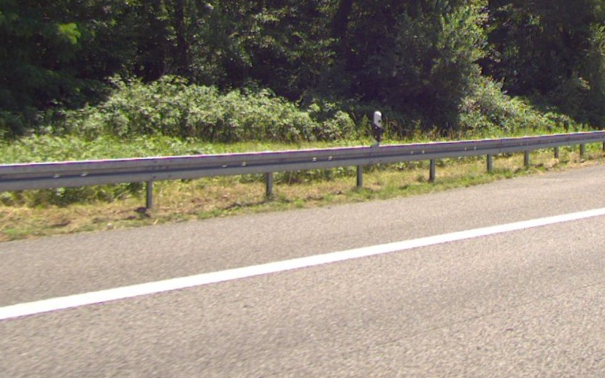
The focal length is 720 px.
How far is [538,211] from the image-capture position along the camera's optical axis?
9601 millimetres

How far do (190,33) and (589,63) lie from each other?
22.3m

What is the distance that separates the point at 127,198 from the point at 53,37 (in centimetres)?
1505

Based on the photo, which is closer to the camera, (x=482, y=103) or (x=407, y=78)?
(x=407, y=78)

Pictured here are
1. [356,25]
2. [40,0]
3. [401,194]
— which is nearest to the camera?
[401,194]

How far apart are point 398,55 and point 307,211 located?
21462 mm

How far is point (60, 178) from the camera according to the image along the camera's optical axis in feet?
29.8

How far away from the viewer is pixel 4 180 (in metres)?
8.67

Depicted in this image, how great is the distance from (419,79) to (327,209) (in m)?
22.3

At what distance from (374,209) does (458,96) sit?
92.8 feet

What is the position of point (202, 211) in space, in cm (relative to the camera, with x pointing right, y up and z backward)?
(-129, -28, -974)

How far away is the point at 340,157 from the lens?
1173 centimetres

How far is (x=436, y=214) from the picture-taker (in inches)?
375

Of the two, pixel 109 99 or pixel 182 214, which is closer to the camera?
pixel 182 214

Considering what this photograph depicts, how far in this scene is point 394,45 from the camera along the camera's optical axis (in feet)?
119

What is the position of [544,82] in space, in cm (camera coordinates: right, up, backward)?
(1585, 662, -4575)

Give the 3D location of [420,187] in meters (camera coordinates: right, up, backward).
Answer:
(2.04, 0.01, -12.40)

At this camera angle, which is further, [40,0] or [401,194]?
[40,0]

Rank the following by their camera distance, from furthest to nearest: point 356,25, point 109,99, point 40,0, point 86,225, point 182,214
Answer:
point 356,25, point 40,0, point 109,99, point 182,214, point 86,225

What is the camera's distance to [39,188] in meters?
10.9

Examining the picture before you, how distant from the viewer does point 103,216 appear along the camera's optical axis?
9246 millimetres

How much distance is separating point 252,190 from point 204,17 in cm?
2434

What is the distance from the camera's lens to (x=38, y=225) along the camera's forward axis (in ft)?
28.3
